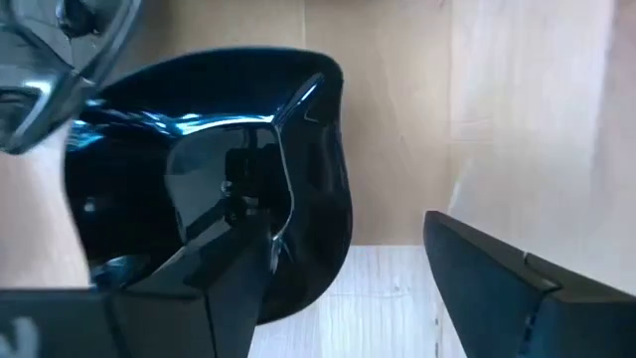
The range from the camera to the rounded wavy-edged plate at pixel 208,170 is 10.3 cm.
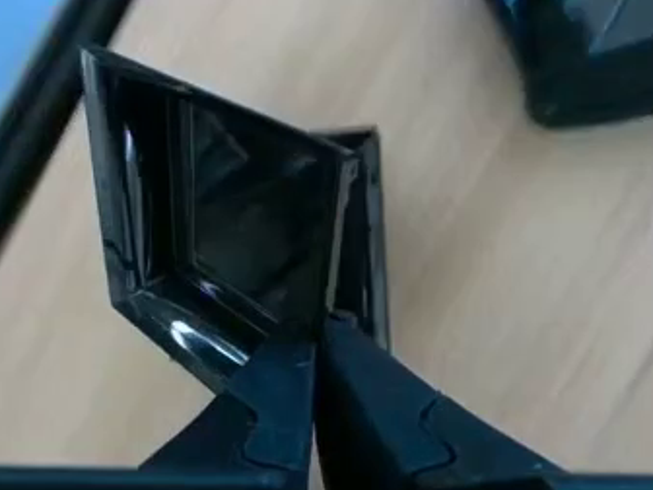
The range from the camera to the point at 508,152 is 19.9 cm.
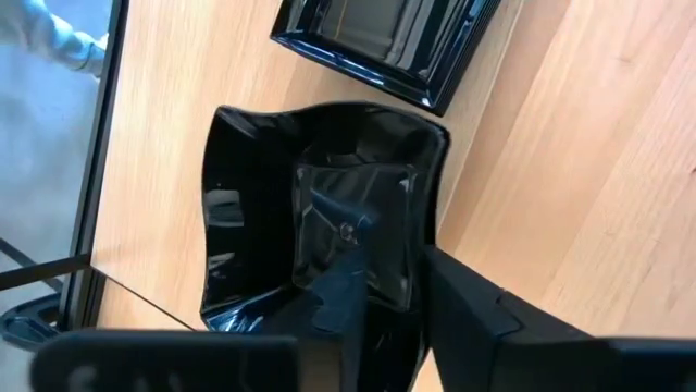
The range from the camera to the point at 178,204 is 20.5 cm.
